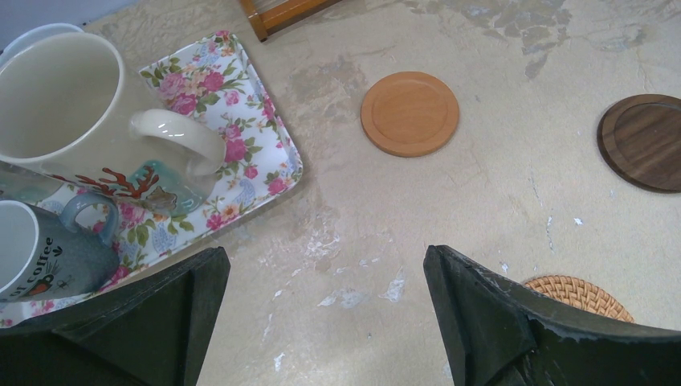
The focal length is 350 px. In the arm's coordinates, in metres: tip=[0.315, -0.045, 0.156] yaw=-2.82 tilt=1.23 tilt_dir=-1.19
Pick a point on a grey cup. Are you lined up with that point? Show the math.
Grey cup: at (58, 259)
Where the gripper would land if it went straight down: (362, 294)
Error right in the image ≈ -0.209 m
Error up in the image ≈ 0.017 m
Image right, in the arm's axes = (cos(yaw), sin(yaw)) = (cos(-2.82), sin(-2.82)) = (-0.949, -0.316)
Image up, in the arm's axes = (-sin(yaw), cos(yaw)) = (0.316, -0.949)
Move = error right × image right + error up × image up = -0.209 × (-0.949, -0.316) + 0.017 × (0.316, -0.949) = (0.204, 0.050) m
Target = tip + move = (0.315, -0.045) + (0.204, 0.050) = (0.519, 0.005) m
Distance to move = √(0.204² + 0.050²) = 0.210 m
Lined up (within 0.02 m)? 0.210 ≥ 0.02, so no
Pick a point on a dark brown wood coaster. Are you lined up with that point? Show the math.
Dark brown wood coaster: at (639, 128)
Where the gripper would land if it went straight down: (362, 294)
Error right in the image ≈ 0.238 m
Error up in the image ≈ 0.129 m
Image right, in the arm's axes = (cos(yaw), sin(yaw)) = (cos(-2.82), sin(-2.82)) = (-0.949, -0.316)
Image up, in the arm's axes = (-sin(yaw), cos(yaw)) = (0.316, -0.949)
Move = error right × image right + error up × image up = 0.238 × (-0.949, -0.316) + 0.129 × (0.316, -0.949) = (-0.185, -0.198) m
Target = tip + move = (0.315, -0.045) + (-0.185, -0.198) = (0.130, -0.243) m
Distance to move = √((-0.185)² + (-0.198)²) = 0.271 m
Lined up (within 0.02 m)? 0.271 ≥ 0.02, so no
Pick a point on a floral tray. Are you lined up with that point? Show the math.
Floral tray: at (204, 80)
Where the gripper would land if it went straight down: (362, 294)
Error right in the image ≈ -0.165 m
Error up in the image ≈ 0.223 m
Image right, in the arm's axes = (cos(yaw), sin(yaw)) = (cos(-2.82), sin(-2.82)) = (-0.949, -0.316)
Image up, in the arm's axes = (-sin(yaw), cos(yaw)) = (0.316, -0.949)
Move = error right × image right + error up × image up = -0.165 × (-0.949, -0.316) + 0.223 × (0.316, -0.949) = (0.227, -0.159) m
Target = tip + move = (0.315, -0.045) + (0.227, -0.159) = (0.542, -0.204) m
Distance to move = √(0.227² + (-0.159)²) = 0.277 m
Lined up (within 0.02 m)? 0.277 ≥ 0.02, so no
